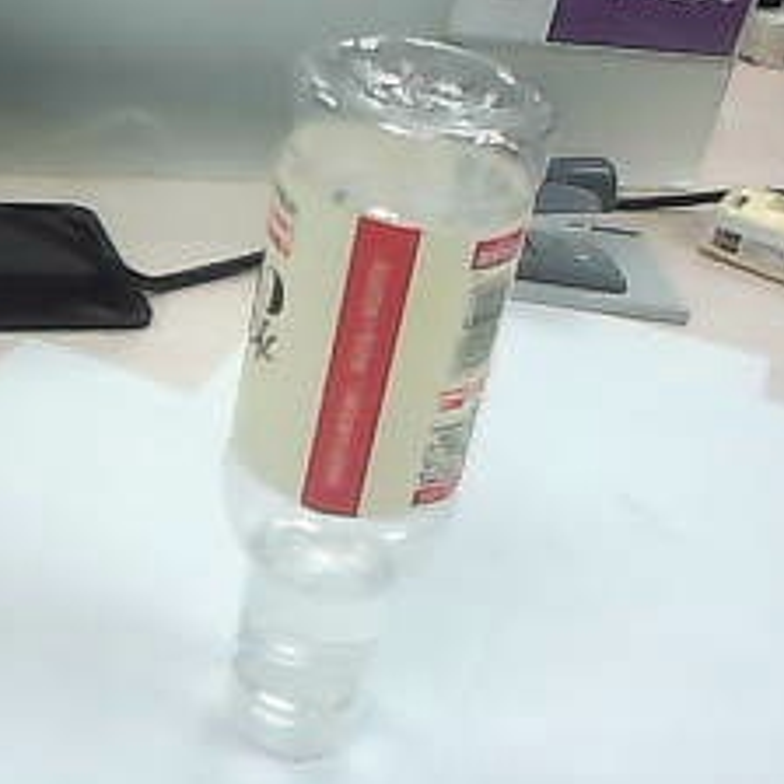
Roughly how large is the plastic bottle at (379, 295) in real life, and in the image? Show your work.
Physical size ≈ 20.4 cm
Edges: (277, 750), (436, 44)
Size in the image = sqrt((436 - 277)^2 + (750 - 44)^2) = 724 px
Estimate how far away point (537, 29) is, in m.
0.823
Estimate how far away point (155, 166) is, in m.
0.802
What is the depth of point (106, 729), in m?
0.450
